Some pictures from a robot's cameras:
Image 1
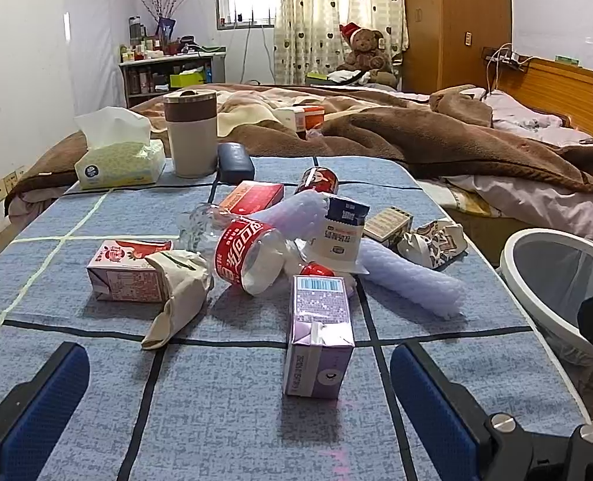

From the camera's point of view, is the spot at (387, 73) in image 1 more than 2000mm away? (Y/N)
Y
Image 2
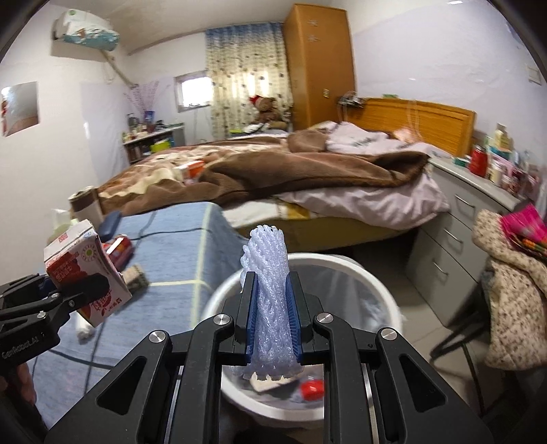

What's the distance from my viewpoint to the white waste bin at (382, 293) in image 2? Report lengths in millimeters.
around 235mm
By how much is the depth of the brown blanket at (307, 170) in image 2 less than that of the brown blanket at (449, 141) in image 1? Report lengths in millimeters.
136mm
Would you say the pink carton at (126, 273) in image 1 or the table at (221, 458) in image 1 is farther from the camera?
the pink carton
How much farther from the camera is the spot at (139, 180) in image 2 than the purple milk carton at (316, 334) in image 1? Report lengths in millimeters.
745mm
